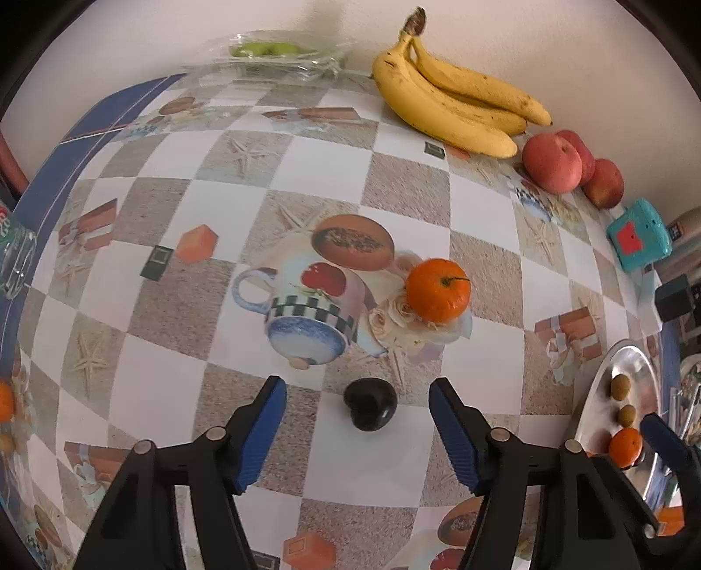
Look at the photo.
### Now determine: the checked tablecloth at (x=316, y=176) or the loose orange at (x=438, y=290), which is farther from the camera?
The checked tablecloth, by depth.

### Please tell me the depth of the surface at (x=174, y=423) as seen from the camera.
I'd estimate 4.6 inches.

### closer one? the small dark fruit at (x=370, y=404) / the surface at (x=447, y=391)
The surface at (x=447, y=391) is closer.

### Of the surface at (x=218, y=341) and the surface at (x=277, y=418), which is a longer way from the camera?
The more distant is the surface at (x=218, y=341).

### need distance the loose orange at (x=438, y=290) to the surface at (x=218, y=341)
It comes to 4.8 inches.

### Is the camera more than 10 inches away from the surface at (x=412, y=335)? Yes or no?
No

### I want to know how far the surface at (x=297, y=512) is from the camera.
Its depth is about 4.4 inches.

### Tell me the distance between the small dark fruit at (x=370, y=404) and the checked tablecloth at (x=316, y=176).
Approximately 6.2 inches.

